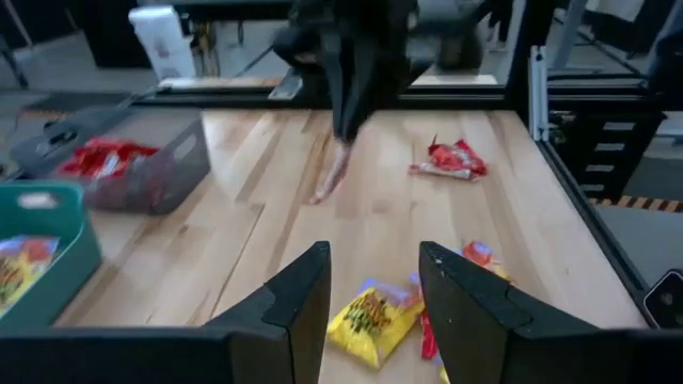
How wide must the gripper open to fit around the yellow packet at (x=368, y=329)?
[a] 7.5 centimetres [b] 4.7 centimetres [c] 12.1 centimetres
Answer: b
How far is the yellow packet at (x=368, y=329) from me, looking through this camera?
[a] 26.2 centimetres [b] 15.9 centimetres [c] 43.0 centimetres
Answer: a
